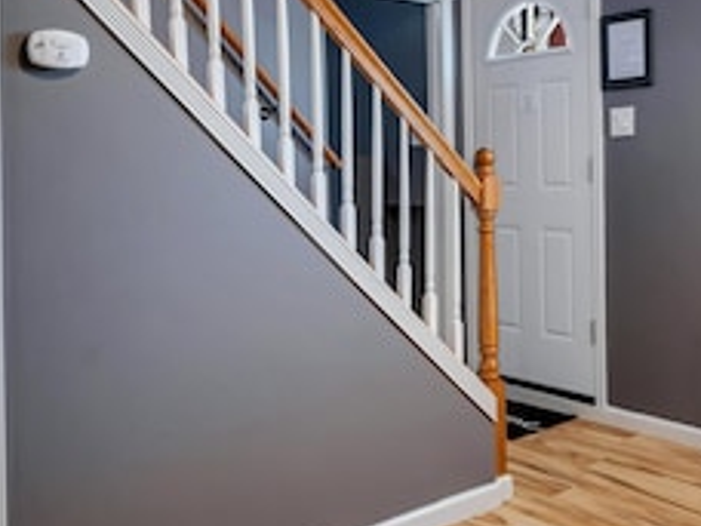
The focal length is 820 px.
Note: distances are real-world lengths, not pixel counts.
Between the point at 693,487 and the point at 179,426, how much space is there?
176cm

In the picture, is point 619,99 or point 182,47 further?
point 619,99

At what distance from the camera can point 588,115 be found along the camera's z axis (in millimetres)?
3497

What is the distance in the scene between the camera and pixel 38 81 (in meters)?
1.96

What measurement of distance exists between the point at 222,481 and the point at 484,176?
1241mm

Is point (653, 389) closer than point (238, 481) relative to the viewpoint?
No

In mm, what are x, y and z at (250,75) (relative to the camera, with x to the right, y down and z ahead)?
(-248, -514, 2264)

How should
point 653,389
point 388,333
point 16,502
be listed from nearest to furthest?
point 16,502, point 388,333, point 653,389

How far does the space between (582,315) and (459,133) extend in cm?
117

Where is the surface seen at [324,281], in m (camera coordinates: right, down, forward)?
(-0.05, 0.04, 2.40)

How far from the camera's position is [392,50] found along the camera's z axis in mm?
5017

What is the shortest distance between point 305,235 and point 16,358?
732mm

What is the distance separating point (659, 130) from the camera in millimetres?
3197

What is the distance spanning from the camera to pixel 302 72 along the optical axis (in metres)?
3.42

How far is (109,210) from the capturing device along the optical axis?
2075 millimetres

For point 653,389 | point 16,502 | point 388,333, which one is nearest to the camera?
point 16,502

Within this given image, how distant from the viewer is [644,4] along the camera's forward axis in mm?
3188

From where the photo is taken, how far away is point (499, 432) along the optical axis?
111 inches

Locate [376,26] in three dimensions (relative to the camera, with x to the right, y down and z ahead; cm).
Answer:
(19, -150, 511)

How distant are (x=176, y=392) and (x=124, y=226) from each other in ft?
1.43

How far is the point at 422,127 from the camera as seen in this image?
2.61 meters

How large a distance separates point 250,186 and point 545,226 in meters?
1.96

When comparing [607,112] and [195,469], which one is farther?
[607,112]
